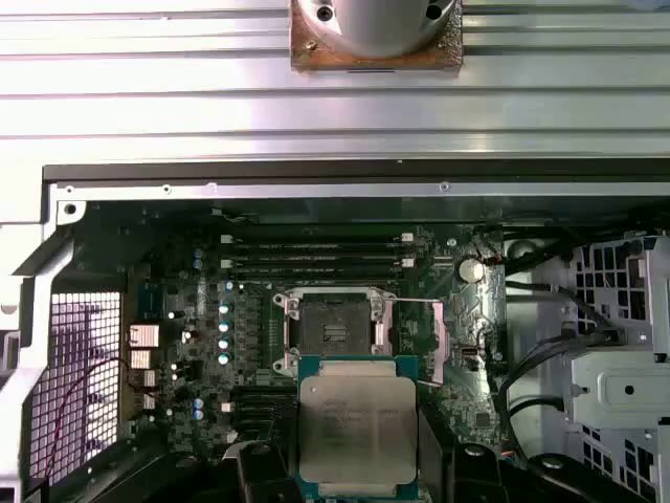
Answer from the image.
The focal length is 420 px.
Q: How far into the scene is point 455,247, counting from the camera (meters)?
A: 0.350
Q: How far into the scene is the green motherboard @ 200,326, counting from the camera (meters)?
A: 0.349
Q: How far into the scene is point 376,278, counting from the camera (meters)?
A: 0.347
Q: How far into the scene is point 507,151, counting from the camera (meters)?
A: 0.372
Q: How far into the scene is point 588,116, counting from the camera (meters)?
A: 0.372
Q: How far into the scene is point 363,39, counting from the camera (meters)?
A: 0.352
